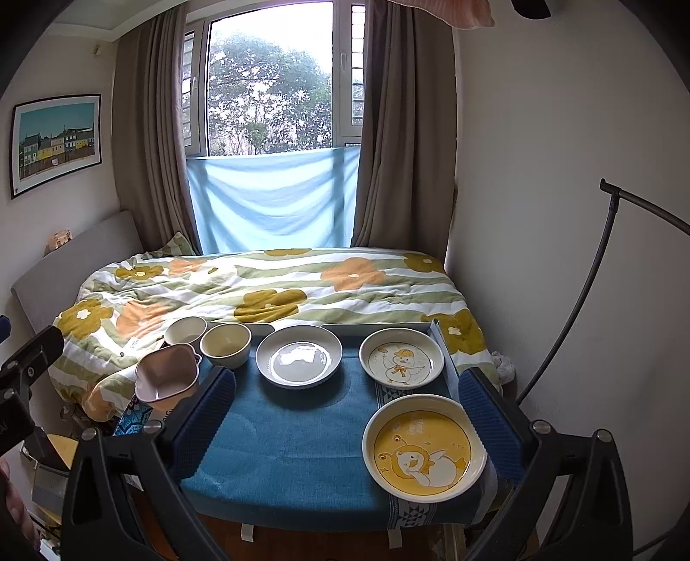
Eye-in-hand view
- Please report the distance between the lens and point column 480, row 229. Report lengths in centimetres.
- 107.3 cm
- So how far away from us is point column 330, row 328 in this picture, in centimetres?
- 59.3 cm
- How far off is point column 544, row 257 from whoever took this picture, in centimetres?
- 64.6 cm
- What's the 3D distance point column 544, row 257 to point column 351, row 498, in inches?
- 32.0 in
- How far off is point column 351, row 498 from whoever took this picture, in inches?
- 11.4 in
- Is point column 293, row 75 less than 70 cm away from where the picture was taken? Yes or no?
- No
